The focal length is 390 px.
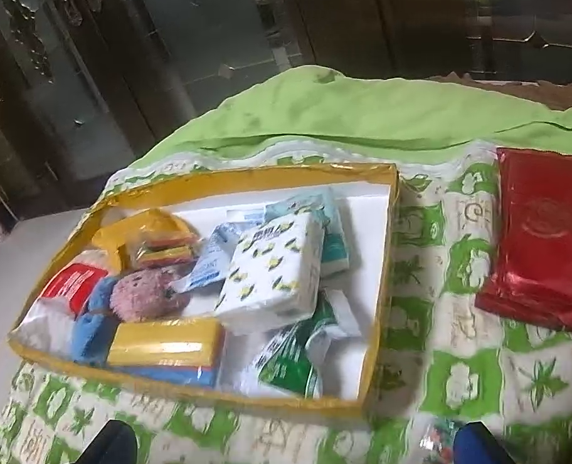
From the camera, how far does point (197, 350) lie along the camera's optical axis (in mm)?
215

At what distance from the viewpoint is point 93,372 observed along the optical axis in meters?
0.198

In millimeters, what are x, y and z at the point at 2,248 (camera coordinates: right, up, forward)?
(-1832, -5, 2012)

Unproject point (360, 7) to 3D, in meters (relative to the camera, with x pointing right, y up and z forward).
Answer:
(0.174, 0.562, 0.820)

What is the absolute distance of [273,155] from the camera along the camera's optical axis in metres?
0.335

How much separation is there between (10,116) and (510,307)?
7.146ft

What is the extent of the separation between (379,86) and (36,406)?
0.457m

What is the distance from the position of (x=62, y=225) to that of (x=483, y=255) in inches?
81.53

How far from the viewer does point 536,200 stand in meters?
0.223

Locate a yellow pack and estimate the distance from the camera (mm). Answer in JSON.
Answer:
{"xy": [166, 350], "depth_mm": 220}

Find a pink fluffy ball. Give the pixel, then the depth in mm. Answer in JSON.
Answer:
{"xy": [143, 295], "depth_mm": 257}

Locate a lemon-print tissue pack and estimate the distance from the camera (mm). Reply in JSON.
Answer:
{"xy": [275, 270], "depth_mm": 206}

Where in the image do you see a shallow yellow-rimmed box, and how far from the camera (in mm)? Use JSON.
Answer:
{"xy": [200, 391], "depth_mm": 171}

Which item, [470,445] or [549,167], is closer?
[470,445]

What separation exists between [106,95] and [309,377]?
1.449 m

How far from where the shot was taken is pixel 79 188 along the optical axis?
176.8 cm

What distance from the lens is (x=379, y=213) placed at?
28.1 centimetres

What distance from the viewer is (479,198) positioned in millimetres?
242

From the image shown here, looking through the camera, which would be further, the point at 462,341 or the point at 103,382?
the point at 103,382

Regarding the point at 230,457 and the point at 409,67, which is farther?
the point at 409,67

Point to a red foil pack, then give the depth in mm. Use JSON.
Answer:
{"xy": [541, 240], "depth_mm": 199}

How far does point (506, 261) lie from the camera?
203mm
